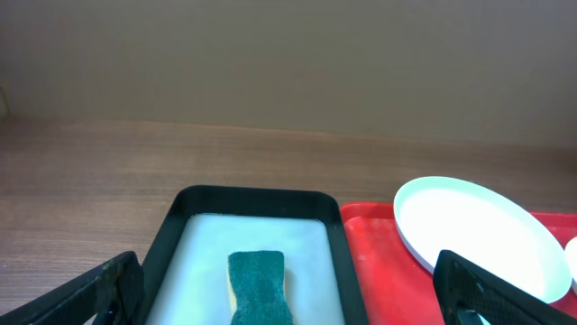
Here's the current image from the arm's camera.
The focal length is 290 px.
gap fingertips the green sponge at 255,266 (centimeters) ... 18.1
gap fingertips the plate at 455,217 (centimeters) ... 36.3
gap fingertips the red tray at 395,281 (centimeters) ... 24.6
